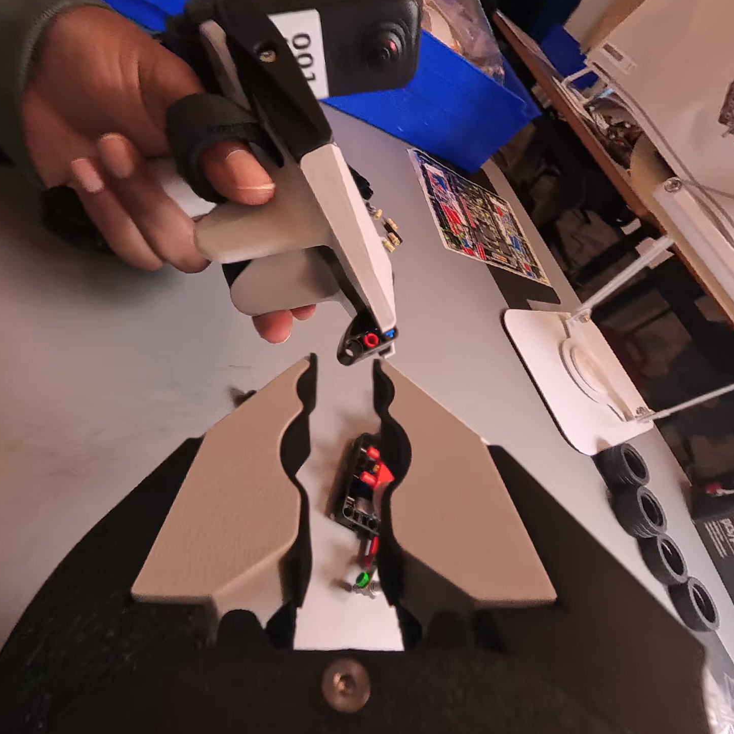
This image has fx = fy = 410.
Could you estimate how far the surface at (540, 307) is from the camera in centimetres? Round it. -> 51 cm.
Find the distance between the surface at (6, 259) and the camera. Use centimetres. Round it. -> 19 cm or so.
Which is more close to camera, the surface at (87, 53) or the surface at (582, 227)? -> The surface at (87, 53) is nearer the lens.
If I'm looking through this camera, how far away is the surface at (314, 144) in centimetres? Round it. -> Around 14 cm.
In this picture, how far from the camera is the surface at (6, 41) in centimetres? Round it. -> Depth: 16 cm.
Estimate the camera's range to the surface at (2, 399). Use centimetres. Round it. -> Somewhere near 16 cm.
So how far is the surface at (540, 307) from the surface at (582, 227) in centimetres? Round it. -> Somewhere around 228 cm.
